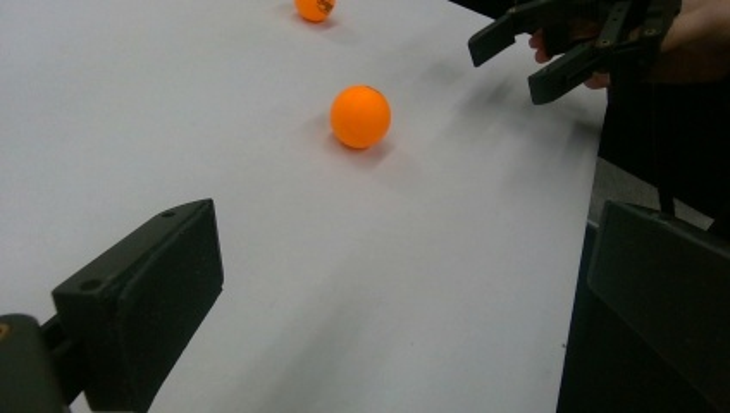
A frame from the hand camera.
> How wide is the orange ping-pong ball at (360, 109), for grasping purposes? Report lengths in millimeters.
I'd estimate 37 mm.
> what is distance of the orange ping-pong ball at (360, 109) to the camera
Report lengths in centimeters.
About 22.8 cm from the camera.
